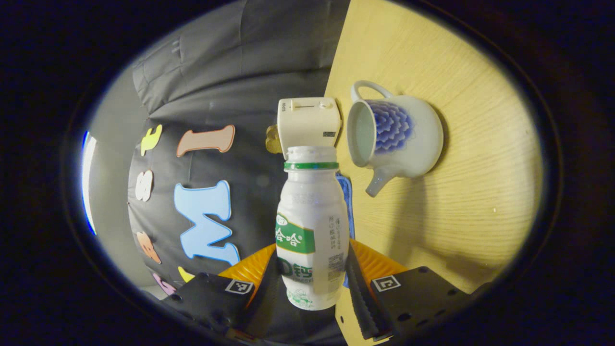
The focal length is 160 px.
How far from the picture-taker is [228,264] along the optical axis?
475 mm

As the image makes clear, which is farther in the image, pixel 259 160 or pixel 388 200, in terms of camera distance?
pixel 259 160

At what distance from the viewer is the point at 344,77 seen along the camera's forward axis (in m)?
0.35

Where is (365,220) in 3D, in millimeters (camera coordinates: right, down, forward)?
(127, 111, 308)

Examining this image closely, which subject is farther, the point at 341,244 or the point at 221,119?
the point at 221,119

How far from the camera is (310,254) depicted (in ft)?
0.30

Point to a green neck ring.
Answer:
[311,166]

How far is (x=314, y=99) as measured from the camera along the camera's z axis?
0.41m

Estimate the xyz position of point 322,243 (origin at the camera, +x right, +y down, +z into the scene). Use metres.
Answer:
(0.009, 0.051, 0.093)

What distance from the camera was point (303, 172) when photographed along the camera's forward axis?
0.325 feet

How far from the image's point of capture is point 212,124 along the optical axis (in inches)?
24.37

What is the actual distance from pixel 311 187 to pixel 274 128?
0.44 metres

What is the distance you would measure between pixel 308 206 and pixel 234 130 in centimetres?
67.5

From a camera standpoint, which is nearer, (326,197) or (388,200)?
(326,197)

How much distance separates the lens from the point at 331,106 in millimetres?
394

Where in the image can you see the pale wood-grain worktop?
(480,192)

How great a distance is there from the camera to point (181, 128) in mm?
602

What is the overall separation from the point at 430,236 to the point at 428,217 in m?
0.03

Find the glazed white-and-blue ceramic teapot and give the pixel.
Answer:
(396, 132)

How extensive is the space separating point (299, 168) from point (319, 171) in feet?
0.04
